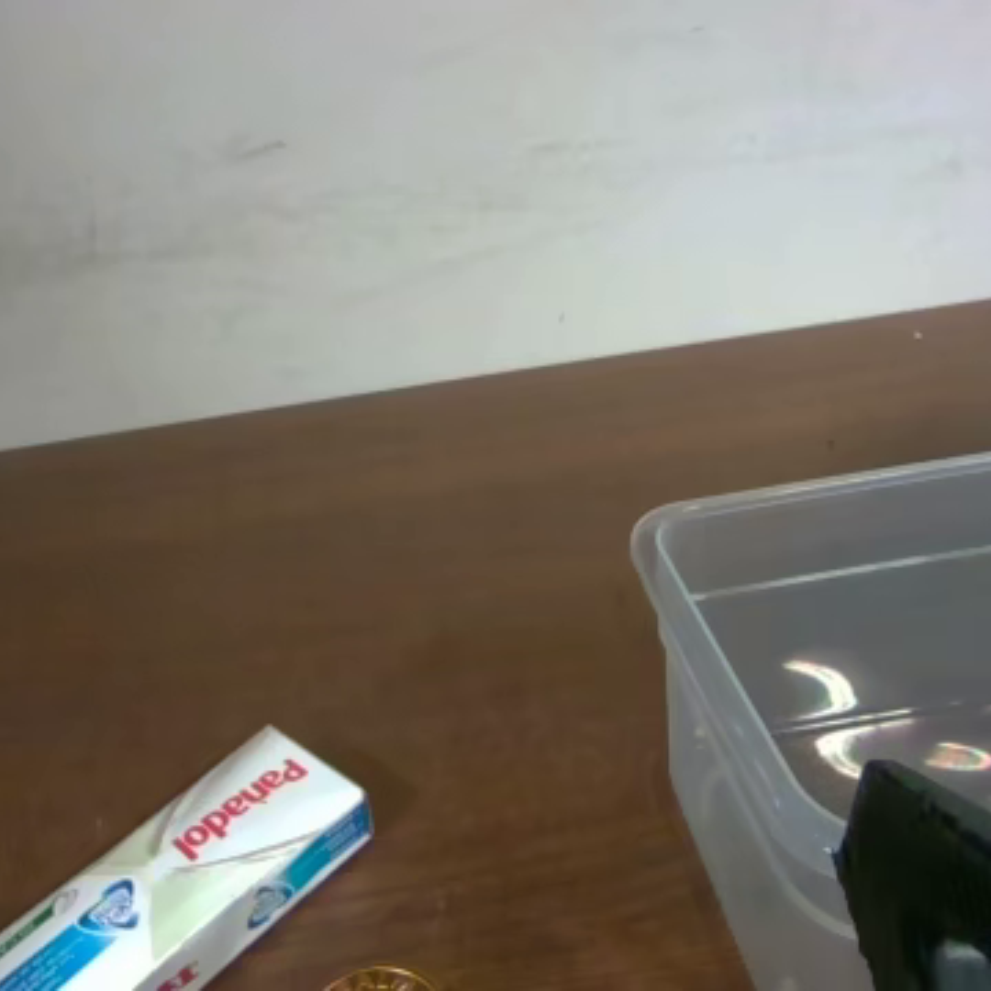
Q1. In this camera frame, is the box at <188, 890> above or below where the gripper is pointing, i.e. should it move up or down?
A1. down

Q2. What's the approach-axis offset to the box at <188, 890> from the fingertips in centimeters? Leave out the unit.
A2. 10.9

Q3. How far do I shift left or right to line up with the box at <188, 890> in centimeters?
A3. left 6.7

